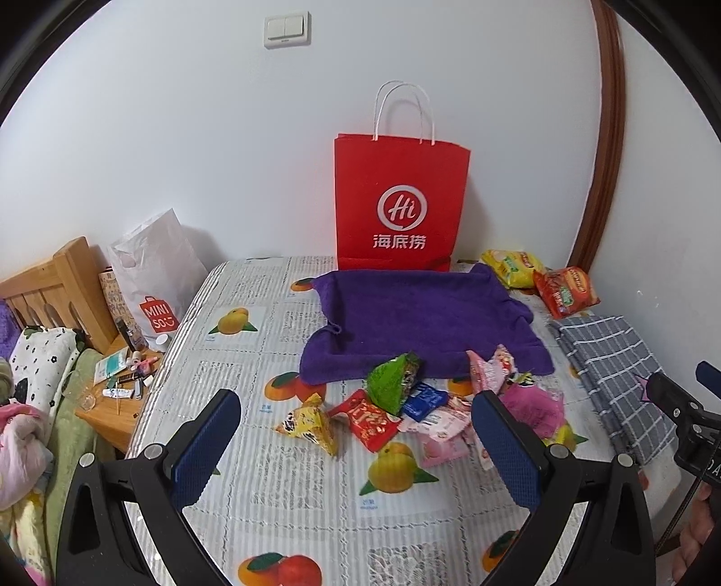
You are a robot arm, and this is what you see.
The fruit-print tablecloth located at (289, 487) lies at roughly 245 millimeters from the camera.
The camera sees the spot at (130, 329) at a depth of 552 millimeters.
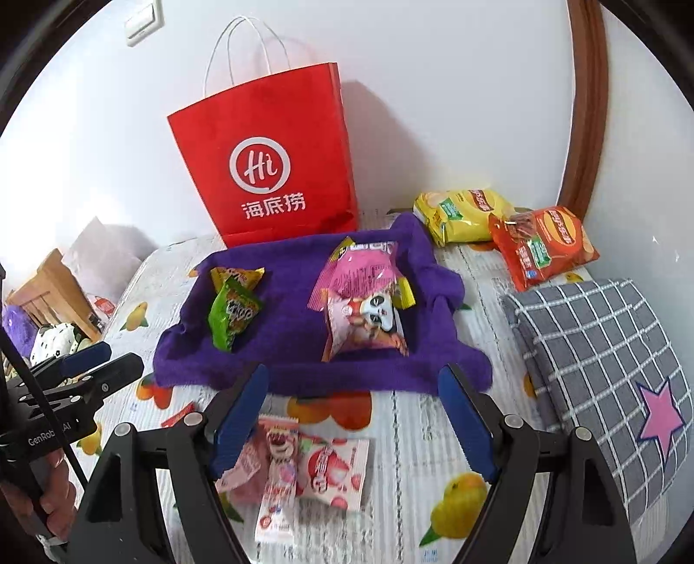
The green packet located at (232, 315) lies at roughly 283 millimeters from the camera.
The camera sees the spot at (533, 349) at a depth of 226 millimeters.
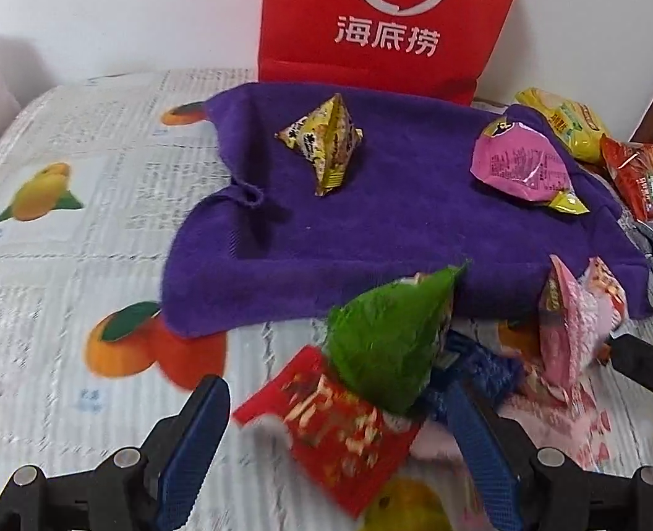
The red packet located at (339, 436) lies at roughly 155 millimeters from the camera.
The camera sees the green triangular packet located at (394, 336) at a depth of 154 millimeters.
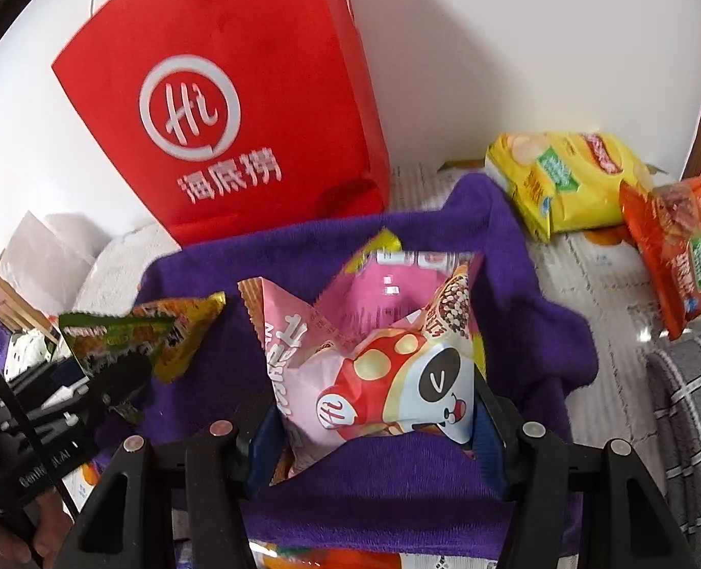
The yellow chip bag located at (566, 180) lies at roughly 187 millimeters from the camera.
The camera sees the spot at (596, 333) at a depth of 163 millimeters.
